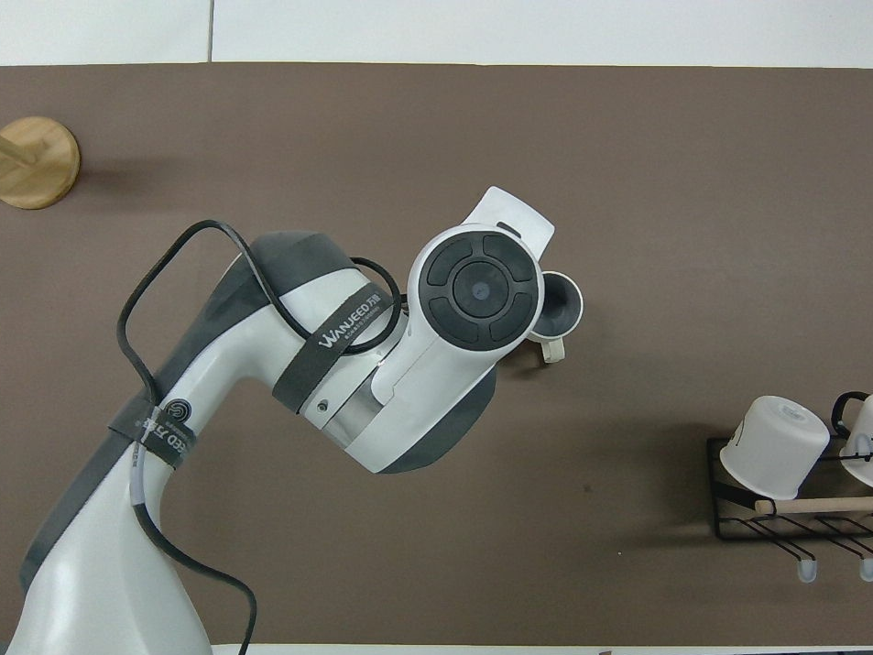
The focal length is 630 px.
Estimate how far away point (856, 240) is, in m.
0.876
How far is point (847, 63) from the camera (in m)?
0.899
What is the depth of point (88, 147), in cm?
88.6
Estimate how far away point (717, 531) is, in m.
0.820
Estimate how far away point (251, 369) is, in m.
0.389
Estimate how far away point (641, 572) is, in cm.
81.7
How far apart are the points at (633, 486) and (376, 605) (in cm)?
37.2
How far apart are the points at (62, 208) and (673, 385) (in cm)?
88.2
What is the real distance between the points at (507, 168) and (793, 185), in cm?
40.1
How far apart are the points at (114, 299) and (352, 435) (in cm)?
62.7
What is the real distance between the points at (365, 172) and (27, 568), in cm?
66.6
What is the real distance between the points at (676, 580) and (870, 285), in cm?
47.9
